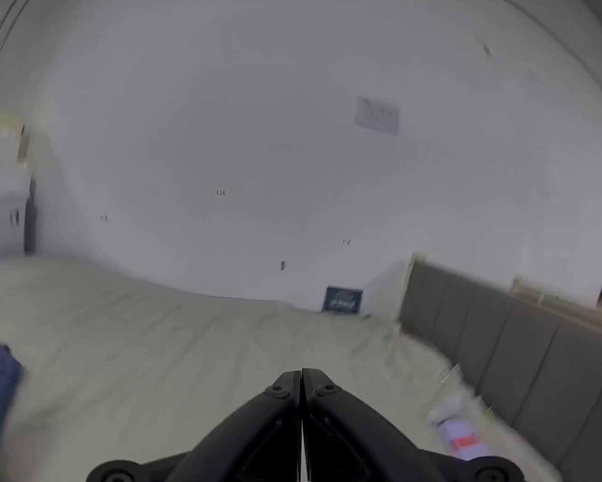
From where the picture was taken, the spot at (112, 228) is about 114 cm away.
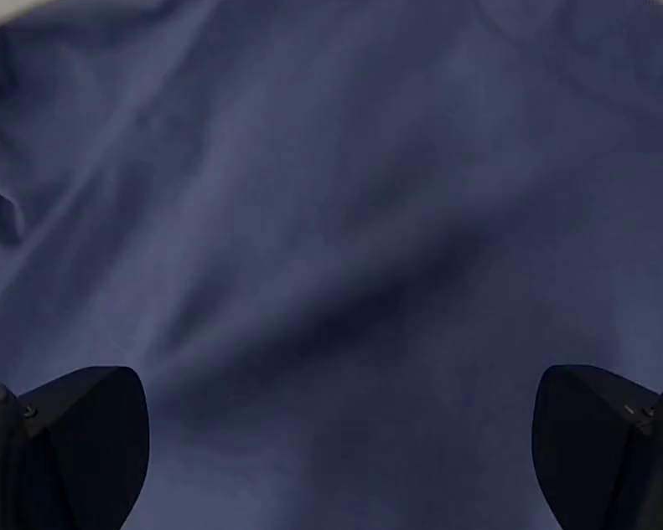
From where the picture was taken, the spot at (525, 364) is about 15 cm away.
